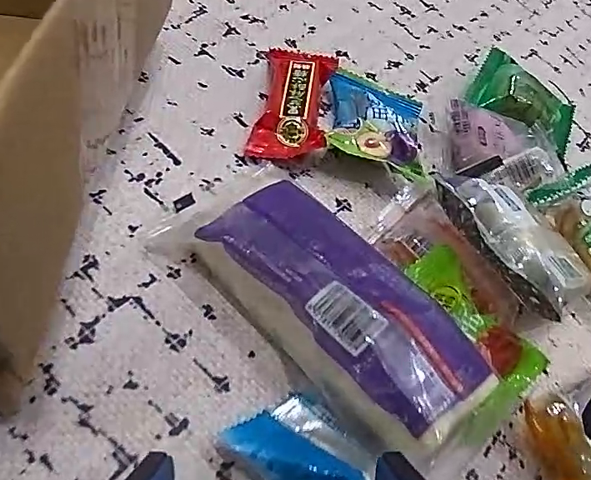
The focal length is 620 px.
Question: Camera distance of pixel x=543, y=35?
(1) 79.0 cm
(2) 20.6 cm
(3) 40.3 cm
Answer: (3) 40.3 cm

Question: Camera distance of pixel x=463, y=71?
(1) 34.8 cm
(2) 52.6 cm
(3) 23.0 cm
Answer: (1) 34.8 cm

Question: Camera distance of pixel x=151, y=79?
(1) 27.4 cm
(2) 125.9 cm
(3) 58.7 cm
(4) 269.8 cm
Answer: (1) 27.4 cm

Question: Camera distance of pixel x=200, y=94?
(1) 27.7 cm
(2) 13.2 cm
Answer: (1) 27.7 cm

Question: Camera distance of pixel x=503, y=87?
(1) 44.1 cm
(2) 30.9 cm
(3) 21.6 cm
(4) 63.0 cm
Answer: (2) 30.9 cm

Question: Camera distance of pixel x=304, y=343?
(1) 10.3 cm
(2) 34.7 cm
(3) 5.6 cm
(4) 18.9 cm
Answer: (4) 18.9 cm

